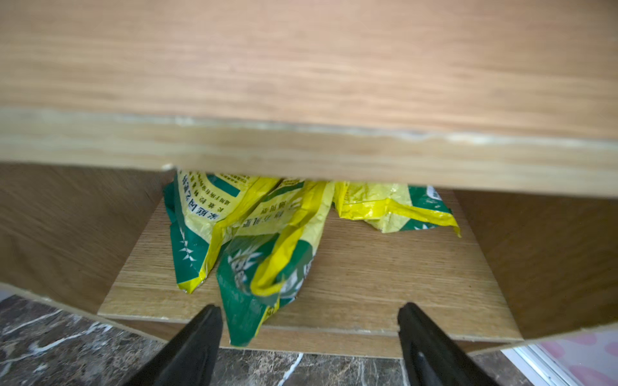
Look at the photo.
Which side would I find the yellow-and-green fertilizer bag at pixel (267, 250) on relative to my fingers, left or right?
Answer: Left.
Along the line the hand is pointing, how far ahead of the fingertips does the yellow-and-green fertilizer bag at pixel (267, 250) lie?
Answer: 12 mm.
